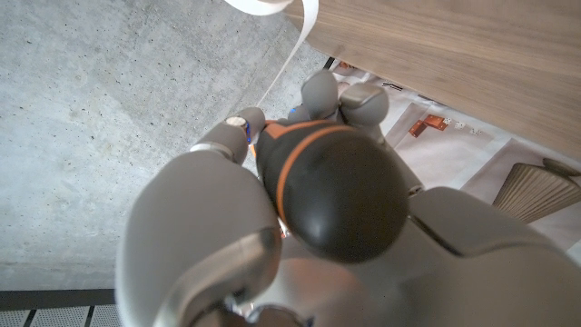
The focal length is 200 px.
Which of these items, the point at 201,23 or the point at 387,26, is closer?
the point at 387,26

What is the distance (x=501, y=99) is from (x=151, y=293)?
45.1 cm

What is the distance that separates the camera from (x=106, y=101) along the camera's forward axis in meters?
0.658

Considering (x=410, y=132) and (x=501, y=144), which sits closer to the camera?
(x=501, y=144)

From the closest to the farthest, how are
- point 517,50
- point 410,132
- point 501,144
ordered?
point 517,50
point 501,144
point 410,132

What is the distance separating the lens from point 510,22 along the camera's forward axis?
20.6 cm

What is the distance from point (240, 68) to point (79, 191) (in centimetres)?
74.0

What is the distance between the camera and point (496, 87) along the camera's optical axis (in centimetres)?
29.0

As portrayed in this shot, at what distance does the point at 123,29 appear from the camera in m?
0.590

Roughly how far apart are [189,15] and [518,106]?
0.806 m

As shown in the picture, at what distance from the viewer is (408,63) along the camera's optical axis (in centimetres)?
40.2

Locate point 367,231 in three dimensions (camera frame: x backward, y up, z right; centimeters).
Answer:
(-4.7, -1.3, 1.9)

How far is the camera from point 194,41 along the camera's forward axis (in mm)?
670

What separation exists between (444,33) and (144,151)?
92.2 centimetres

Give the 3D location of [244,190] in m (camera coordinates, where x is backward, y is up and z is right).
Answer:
(-0.061, -0.006, -0.012)

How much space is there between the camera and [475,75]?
0.300 metres

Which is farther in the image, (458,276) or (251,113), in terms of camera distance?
(251,113)

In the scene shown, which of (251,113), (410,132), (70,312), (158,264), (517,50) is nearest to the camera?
(158,264)

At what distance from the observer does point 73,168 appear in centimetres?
71.5

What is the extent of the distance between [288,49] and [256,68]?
0.147m

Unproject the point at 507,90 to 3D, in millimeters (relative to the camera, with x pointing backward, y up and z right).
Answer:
(-278, 99, 305)

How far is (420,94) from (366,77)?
0.618 ft

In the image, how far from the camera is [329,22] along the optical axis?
51.7 cm
